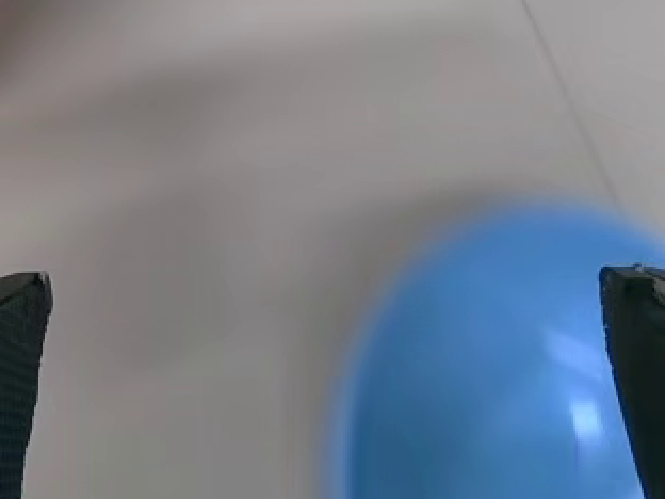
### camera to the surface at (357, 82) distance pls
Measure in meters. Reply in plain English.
Approximately 0.258 metres.

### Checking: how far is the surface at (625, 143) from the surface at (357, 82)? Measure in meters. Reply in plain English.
I get 0.104 metres.

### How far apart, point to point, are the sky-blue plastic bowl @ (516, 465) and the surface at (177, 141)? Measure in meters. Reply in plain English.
I'd say 0.130 metres.

